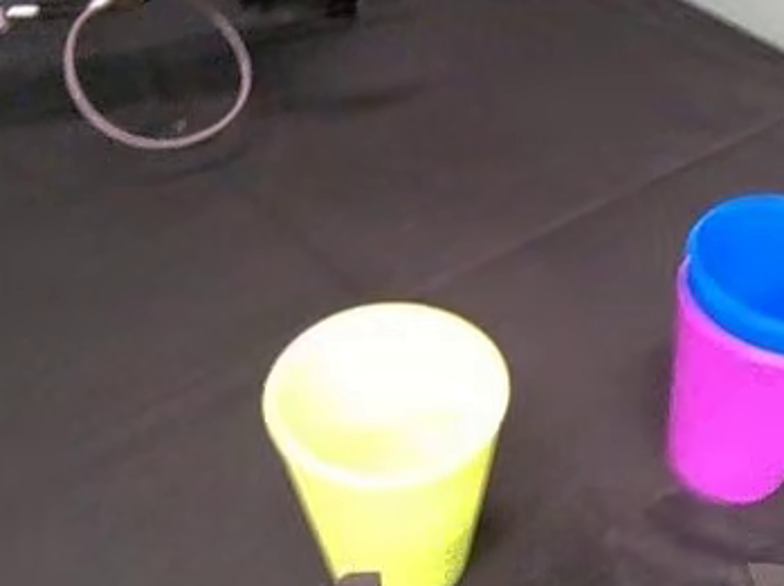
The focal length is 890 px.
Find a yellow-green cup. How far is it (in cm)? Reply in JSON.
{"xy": [387, 398], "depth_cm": 26.8}
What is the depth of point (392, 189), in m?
0.44
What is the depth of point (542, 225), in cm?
42.7
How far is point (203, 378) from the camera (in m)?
0.34
